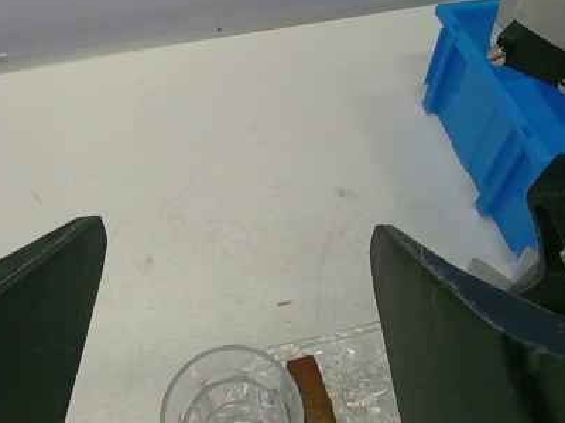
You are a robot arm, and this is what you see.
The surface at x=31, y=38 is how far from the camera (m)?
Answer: 0.626
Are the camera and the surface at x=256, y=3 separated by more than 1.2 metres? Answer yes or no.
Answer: No.
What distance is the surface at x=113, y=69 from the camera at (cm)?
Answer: 61.9
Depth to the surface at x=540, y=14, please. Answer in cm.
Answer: 13.1
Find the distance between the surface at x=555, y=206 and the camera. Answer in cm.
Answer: 16.4
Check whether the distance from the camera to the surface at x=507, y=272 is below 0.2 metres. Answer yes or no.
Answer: No.
